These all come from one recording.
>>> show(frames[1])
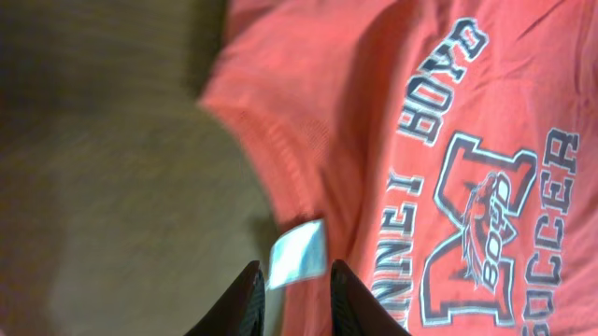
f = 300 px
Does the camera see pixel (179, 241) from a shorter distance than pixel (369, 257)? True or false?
True.
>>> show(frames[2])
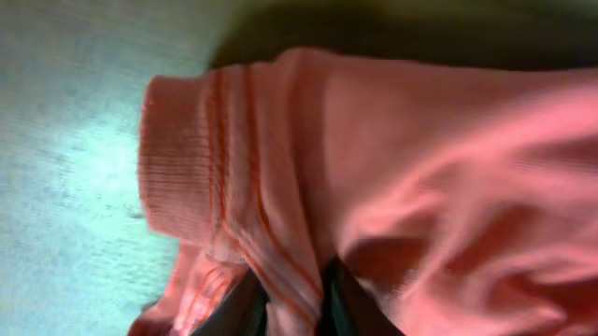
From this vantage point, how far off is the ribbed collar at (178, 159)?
8.3 centimeters.
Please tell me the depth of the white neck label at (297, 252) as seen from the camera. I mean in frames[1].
16.8 centimeters.
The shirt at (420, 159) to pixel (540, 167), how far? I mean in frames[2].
3.9 centimeters.
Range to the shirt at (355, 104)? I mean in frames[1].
17.9 centimeters.
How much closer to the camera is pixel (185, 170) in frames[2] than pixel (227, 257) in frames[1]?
7.8 centimeters.
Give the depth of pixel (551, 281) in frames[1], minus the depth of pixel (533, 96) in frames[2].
20.8 centimeters.
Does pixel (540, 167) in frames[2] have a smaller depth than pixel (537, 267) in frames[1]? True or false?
True.
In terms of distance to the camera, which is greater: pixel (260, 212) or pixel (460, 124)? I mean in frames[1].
Pixel (460, 124).
